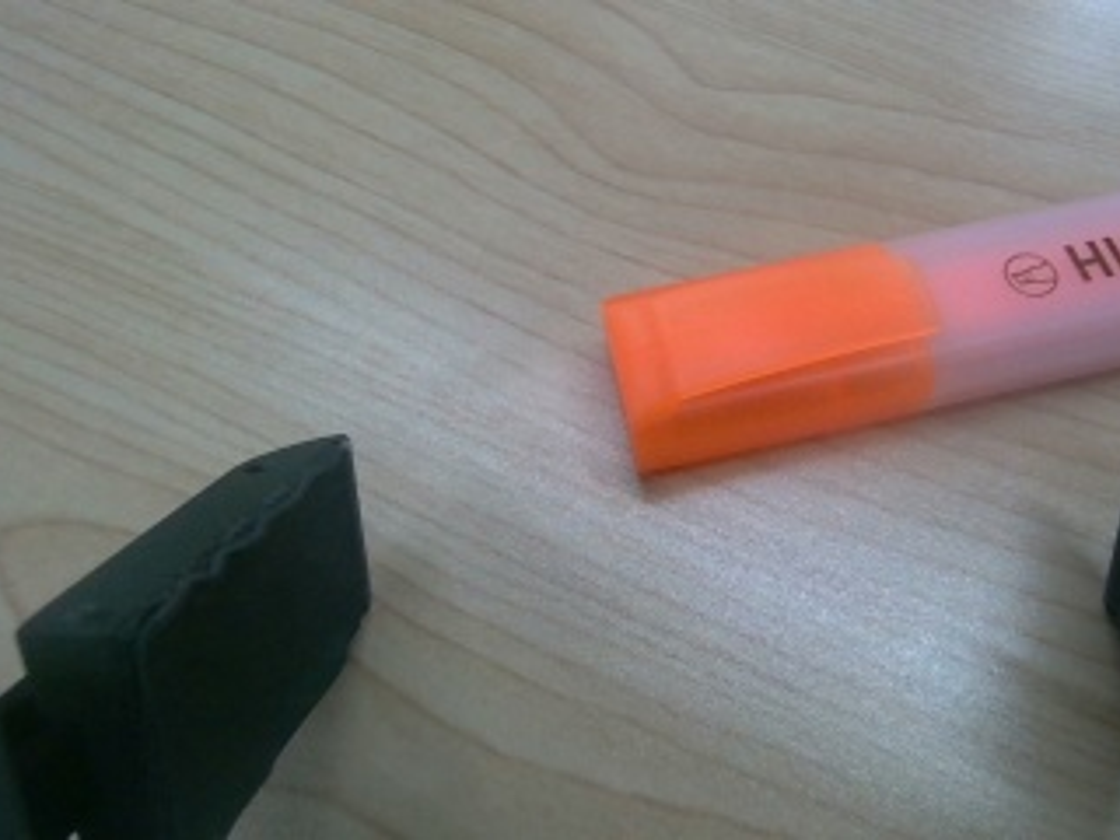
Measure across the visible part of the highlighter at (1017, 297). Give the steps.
Physical span ≈ 2.3 cm
Edge pixels: (1001, 221), (1036, 382)
Apparent span = √((1036 − 1001)² + (382 − 221)²) = 165 px
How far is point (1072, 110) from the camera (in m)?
0.134
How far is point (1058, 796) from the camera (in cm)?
8.6
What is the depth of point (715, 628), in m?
0.094
